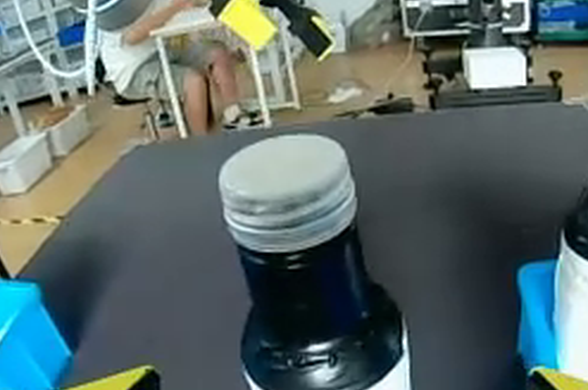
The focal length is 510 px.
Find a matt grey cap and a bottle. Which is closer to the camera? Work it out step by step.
Matt grey cap: at (289, 186), depth ≈ 13.5 cm
Bottle: at (327, 341), depth ≈ 15.8 cm
Compare the depths: 13.5 < 15.8
Closer to the camera: matt grey cap
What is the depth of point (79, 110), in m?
2.992
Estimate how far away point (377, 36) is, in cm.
389.4
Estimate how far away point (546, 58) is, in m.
3.233
